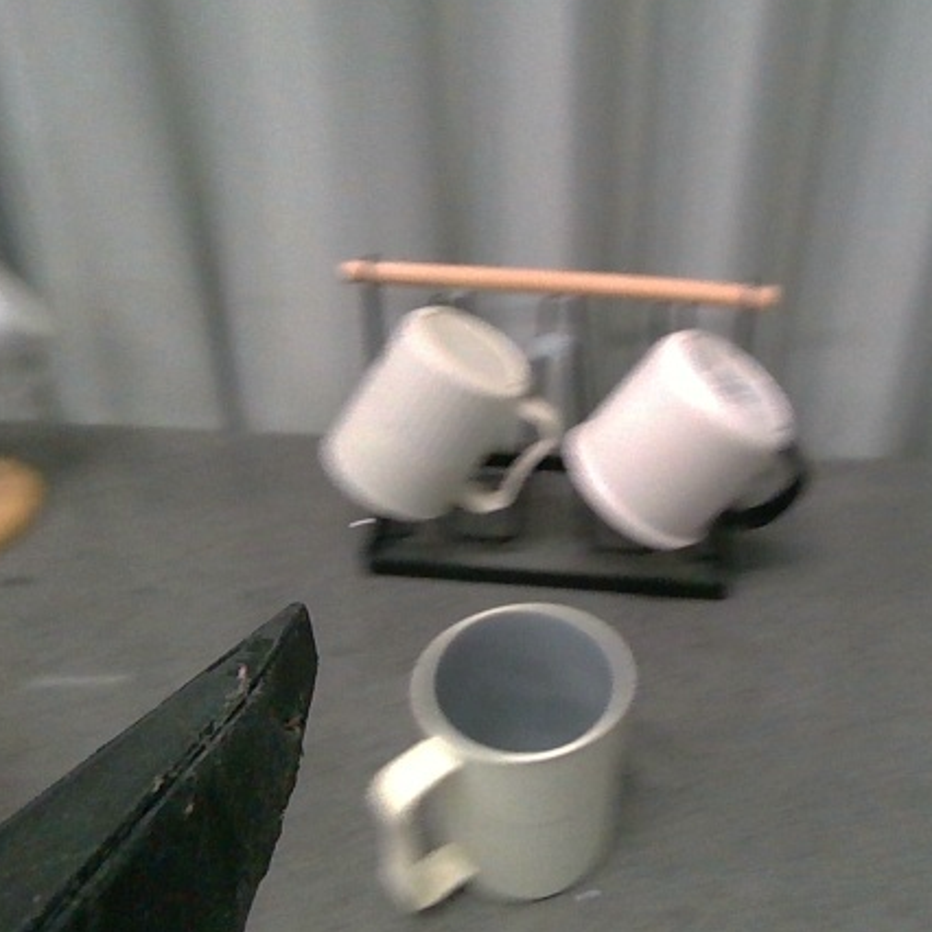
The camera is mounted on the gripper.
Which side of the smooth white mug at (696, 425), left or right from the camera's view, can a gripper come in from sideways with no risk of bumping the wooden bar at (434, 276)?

right

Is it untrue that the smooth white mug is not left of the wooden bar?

no

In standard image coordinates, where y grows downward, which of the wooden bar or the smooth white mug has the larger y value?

the smooth white mug

